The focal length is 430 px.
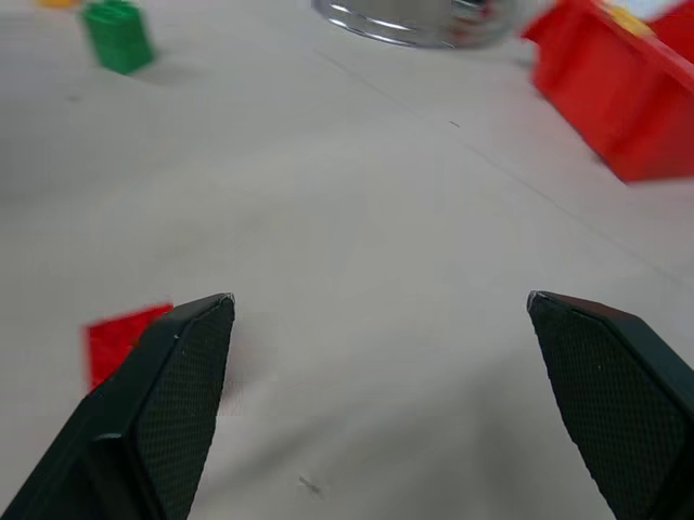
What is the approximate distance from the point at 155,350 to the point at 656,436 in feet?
0.250

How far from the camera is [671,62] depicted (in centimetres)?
26.6

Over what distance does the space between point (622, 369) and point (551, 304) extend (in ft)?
0.080

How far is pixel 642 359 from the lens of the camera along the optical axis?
0.215 ft

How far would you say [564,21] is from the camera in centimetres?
34.7

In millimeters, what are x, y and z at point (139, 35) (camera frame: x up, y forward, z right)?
(164, 313, -148)

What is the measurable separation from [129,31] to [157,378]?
327 millimetres

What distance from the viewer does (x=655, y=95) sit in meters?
0.280

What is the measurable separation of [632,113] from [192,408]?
0.338 metres

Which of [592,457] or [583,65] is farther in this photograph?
[583,65]

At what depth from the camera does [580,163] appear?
310 mm

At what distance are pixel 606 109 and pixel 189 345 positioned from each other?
0.350m

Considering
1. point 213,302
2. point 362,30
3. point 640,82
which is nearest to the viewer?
point 213,302

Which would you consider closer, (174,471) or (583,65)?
(174,471)

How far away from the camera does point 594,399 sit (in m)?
0.075

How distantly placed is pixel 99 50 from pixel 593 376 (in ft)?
1.201

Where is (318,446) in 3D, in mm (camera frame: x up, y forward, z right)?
(-66, 148, -8)

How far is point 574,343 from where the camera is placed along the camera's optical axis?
82 millimetres

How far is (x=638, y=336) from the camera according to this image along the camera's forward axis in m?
0.070

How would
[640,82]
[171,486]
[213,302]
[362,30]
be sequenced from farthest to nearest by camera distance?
[362,30] → [640,82] → [213,302] → [171,486]

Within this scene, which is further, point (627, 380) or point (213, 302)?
point (213, 302)

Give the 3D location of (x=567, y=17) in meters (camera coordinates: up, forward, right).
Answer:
(0.193, 0.341, 0.182)

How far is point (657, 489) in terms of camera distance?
6.1 centimetres
